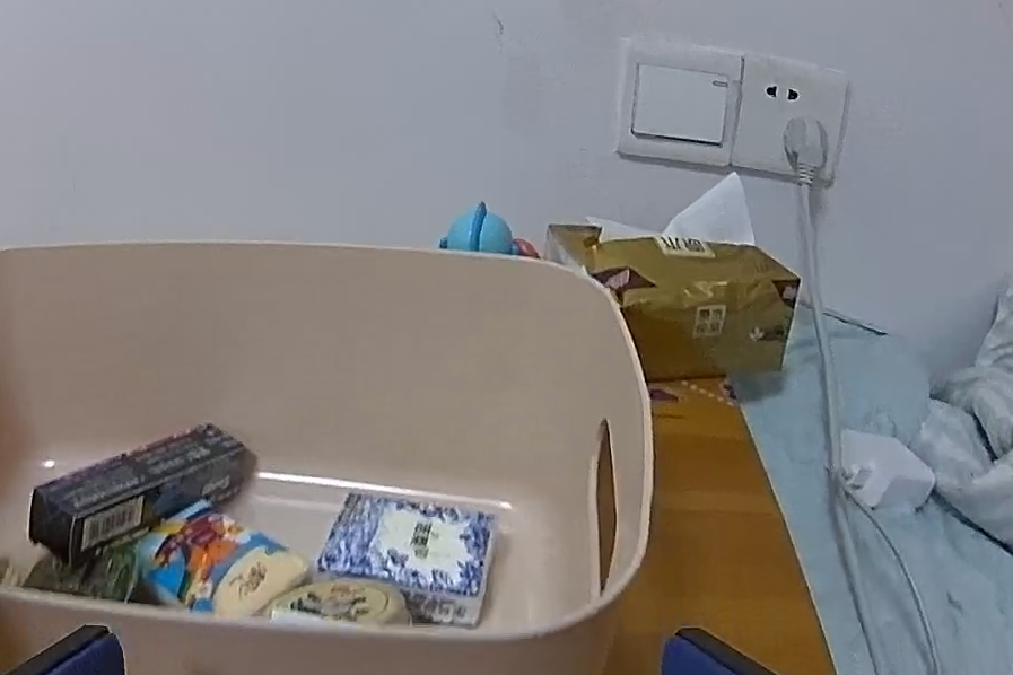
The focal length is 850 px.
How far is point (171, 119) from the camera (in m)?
0.598
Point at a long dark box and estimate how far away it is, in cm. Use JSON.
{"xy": [141, 489], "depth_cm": 31.9}
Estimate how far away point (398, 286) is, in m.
0.338
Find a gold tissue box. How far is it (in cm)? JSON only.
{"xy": [695, 301], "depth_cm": 45.2}
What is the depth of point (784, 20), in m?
0.507
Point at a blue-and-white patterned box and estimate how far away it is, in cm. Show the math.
Pixel: (411, 543)
Edges: (322, 546), (489, 570)
Size in the image = sqrt((489 - 322)^2 + (570 - 546)^2) = 169 px
Actual size: about 6.6 cm
Depth = focal length * actual size / size in the image = 850 * 6.6 / 169 = 33.2 cm
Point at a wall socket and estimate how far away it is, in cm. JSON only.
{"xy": [796, 110], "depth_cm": 53.8}
